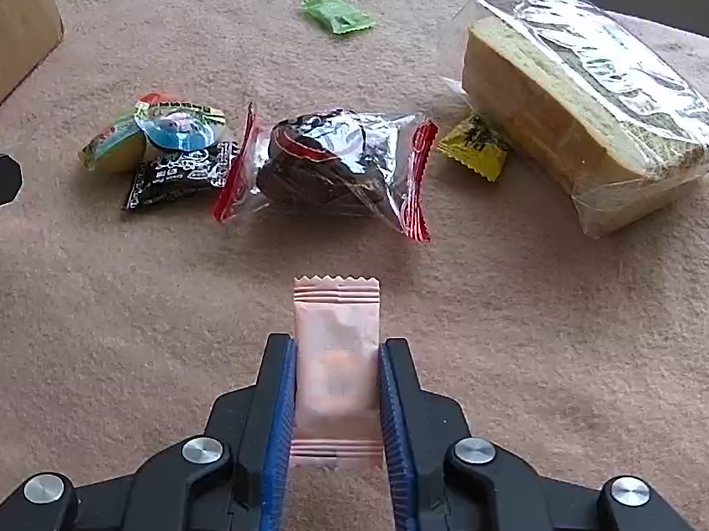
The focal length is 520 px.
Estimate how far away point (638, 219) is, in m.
0.18
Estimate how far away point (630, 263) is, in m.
0.17
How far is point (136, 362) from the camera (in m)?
0.16
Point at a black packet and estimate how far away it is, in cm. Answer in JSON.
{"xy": [176, 179], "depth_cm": 20.5}
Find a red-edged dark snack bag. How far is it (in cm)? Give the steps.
Position in the image: (328, 168)
Opposite edges: (235, 159), (421, 178)
Size in pixels = √((421 − 235)² + (178 − 159)²) = 187 px
Actual size ≈ 6.9 cm
Depth = focal length × actual size ÷ size in pixels = 520 × 6.9 ÷ 187 = 19.2 cm
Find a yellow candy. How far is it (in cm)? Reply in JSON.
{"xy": [471, 143], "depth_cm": 20.5}
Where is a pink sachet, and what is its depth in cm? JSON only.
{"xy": [335, 362], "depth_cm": 12.2}
